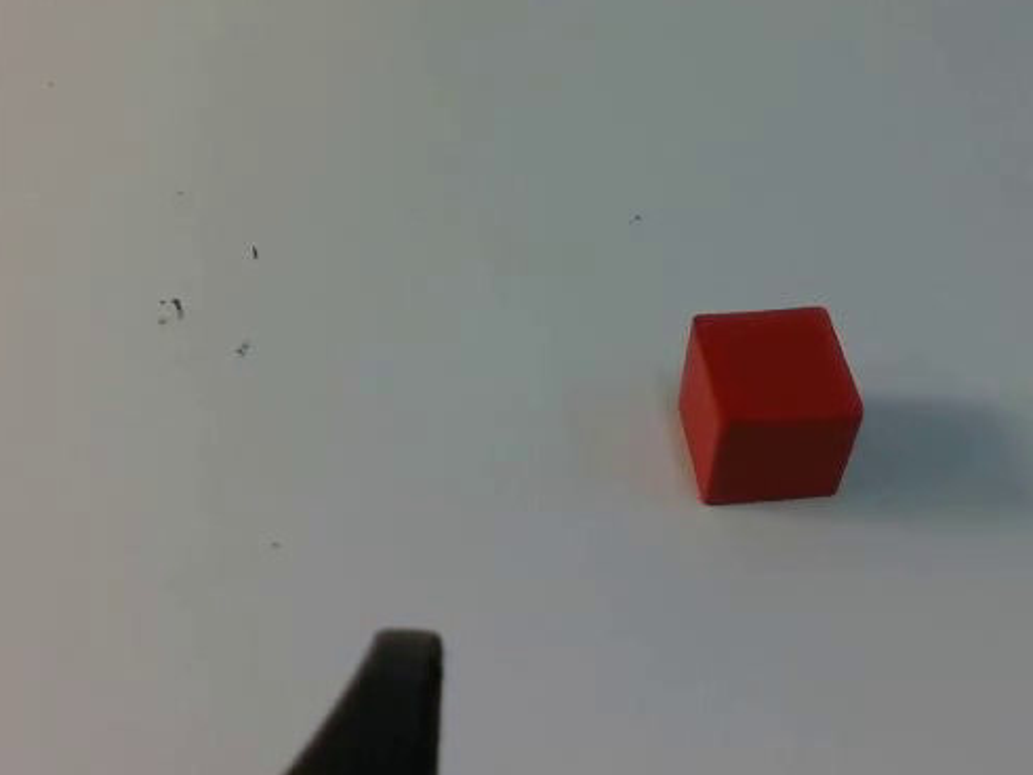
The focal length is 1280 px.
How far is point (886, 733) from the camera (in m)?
0.413
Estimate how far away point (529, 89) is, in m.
0.631
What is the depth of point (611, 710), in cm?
41.8
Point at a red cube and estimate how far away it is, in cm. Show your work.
Location: (773, 407)
Edge pixels: (764, 312), (776, 497)
Apparent size = √((776 − 764)² + (497 − 312)²) = 185 px
True size ≈ 6.7 cm
Depth = focal length × true size / apparent size = 1280 × 6.7 / 185 = 46.4 cm
